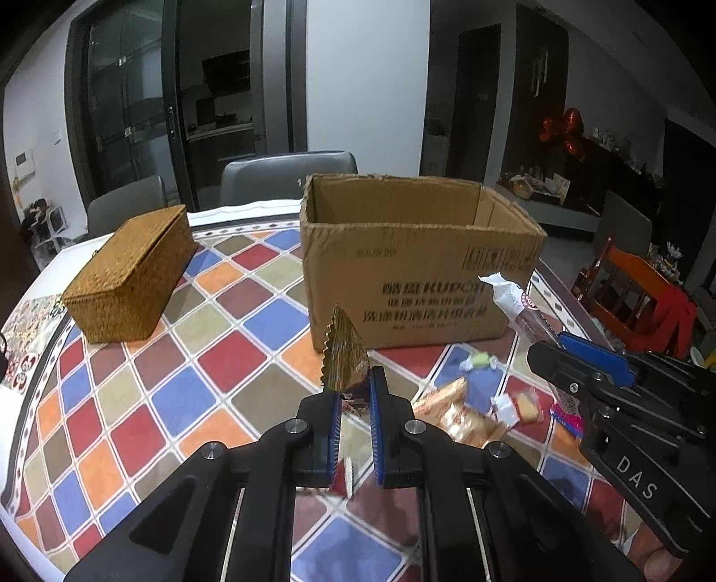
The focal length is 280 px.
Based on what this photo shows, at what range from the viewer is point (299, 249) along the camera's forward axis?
453 millimetres

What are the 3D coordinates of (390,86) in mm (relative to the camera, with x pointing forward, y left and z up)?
(993, -169, 1032)

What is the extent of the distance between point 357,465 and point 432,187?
316mm

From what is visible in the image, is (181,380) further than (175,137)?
No

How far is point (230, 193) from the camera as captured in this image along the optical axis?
62.1cm

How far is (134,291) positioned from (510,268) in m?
0.427

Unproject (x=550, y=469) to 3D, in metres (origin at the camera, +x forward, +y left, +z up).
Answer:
(0.181, -0.191, -0.161)

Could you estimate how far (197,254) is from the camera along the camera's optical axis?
1.481 ft

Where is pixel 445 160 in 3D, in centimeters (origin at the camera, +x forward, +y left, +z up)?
(305.3, -117.0, 184.8)

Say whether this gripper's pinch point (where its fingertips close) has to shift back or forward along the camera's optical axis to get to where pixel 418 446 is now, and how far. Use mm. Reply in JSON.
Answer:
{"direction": "back", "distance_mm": 62}

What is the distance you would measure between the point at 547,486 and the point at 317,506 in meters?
0.188

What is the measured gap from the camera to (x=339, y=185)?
11.96 inches

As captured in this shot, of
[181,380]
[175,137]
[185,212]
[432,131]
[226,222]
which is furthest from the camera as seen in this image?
[432,131]

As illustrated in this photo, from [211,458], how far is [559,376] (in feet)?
0.460

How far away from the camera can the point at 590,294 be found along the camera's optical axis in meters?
0.532

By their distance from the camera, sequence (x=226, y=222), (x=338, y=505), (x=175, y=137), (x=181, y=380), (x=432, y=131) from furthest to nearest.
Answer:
(x=432, y=131) > (x=175, y=137) > (x=226, y=222) > (x=181, y=380) > (x=338, y=505)

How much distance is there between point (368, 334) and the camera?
0.276 m

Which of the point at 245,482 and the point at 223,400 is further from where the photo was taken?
the point at 223,400

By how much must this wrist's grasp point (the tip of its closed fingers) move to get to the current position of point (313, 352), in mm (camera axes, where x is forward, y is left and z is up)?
(163, 45, -17)

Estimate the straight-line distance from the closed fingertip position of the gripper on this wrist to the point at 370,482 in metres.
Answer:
0.128

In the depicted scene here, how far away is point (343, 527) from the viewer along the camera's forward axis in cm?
16.2

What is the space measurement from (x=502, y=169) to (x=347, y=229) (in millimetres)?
2542

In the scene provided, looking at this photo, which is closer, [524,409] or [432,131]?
[524,409]

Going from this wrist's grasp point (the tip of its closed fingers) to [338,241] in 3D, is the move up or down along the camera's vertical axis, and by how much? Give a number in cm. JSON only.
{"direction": "up", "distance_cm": 8.1}

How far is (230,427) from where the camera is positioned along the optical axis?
22.2 cm

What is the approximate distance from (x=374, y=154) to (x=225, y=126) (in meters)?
2.558

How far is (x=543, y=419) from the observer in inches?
8.65
